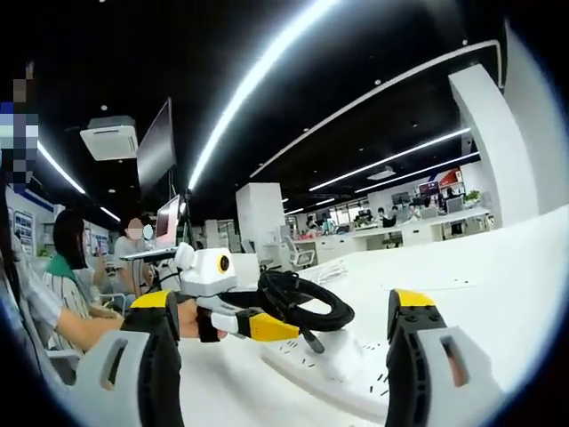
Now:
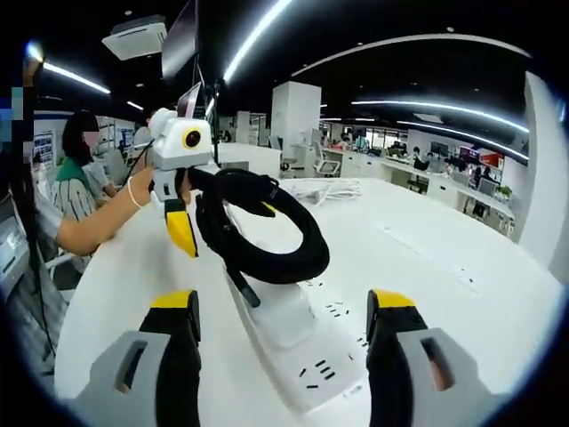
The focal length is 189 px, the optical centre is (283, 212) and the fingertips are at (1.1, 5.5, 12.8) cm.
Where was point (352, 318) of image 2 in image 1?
[383, 348]
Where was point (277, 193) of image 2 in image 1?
[300, 283]
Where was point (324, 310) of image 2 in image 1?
[363, 349]
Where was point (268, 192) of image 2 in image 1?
[294, 284]
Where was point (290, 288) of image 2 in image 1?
[340, 333]
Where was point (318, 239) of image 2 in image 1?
[342, 302]
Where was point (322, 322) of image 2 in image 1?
[365, 355]
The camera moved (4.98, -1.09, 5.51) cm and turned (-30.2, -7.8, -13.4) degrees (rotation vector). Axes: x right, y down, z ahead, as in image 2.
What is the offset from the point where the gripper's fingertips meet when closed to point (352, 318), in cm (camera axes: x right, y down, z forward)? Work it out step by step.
Match in image 1: (383, 348)
Lens distortion: too large to triangulate
Depth by eye ≈ 14.2 cm
Right of the camera ≈ 6.3 cm
Down from the camera ≈ 9.6 cm
Offset = (right, down, depth) − fingertips = (6.3, 9.6, 14.2) − (1.1, 5.5, 12.8) = (5.2, 4.1, 1.4) cm
Between the fingers? no
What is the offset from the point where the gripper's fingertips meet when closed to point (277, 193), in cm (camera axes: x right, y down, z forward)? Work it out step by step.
Match in image 1: (300, 283)
Lens distortion: small
With the camera's turn undone = (300, 283) rotated by (30.2, 7.8, 13.4) degrees = (320, 186)
Shift in x = 320 − 277 = 43 px
Pixels from centre = 320 − 283 = 37 px
Depth = (focal length × move right − pixels from centre × move ahead) / shift = (189 × 4.98 − 37 × 5.51) / 43 = (941.22 − 203.87) / 43 = 737.35 / 43 = 17.1 cm
Right of the camera = (x − centre x) × depth / focal length = (277 − 283) × 17.1 / 189 = -0.5 cm
Down from the camera = (y − centre y) × depth / focal length = (193 − 212) × 17.1 / 189 = -1.7 cm
Offset = (right, down, depth) − fingertips = (-0.5, -1.7, 17.1) − (1.1, 5.5, 12.8) = (-1.6, -7.2, 4.3) cm
Between the fingers? no
